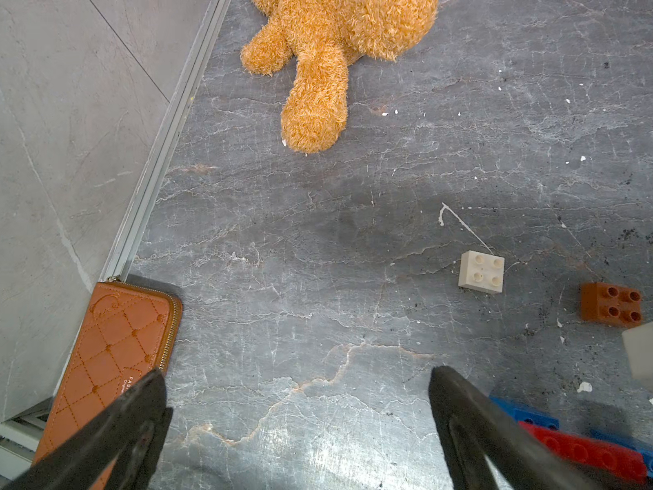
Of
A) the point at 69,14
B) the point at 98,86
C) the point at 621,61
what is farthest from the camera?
the point at 621,61

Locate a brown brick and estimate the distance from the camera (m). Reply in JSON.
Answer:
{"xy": [611, 304], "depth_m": 0.268}

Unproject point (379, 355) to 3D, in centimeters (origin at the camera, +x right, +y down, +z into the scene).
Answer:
(5.1, 10.2, 28.2)

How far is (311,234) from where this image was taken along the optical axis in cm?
31.4

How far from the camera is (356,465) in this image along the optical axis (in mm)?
262

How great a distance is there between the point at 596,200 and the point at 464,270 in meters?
0.160

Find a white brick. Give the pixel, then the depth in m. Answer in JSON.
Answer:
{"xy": [481, 272], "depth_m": 0.278}

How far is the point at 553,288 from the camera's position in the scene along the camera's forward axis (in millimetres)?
291

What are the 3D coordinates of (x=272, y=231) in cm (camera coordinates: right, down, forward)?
(-6.5, -1.6, 31.6)

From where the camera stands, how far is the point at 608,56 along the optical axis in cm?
34.8

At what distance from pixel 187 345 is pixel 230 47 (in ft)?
1.274

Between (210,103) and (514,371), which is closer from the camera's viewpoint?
(514,371)

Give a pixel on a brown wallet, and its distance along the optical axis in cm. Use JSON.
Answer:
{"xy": [113, 352], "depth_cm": 26.2}

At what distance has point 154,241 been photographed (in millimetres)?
320

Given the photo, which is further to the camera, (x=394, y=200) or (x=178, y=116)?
(x=178, y=116)

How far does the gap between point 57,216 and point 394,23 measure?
39.8cm

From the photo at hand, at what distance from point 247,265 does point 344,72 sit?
232 millimetres

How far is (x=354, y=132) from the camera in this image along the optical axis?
34.1 cm

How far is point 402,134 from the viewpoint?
337mm

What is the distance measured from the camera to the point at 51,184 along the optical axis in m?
0.276
